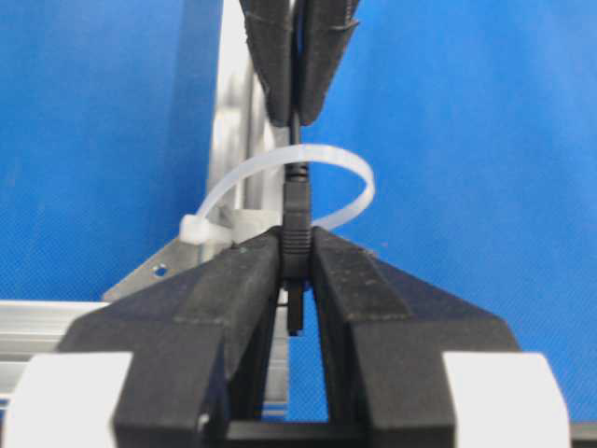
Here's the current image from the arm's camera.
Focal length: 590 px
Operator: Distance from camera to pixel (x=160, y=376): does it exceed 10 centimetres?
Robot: No.
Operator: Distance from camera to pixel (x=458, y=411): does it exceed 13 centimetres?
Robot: No.
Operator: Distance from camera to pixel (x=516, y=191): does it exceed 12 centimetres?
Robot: Yes.
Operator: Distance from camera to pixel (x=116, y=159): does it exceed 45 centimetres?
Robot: No.
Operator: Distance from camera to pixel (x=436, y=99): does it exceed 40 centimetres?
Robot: No.
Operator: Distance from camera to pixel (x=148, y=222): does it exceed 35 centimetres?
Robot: No.
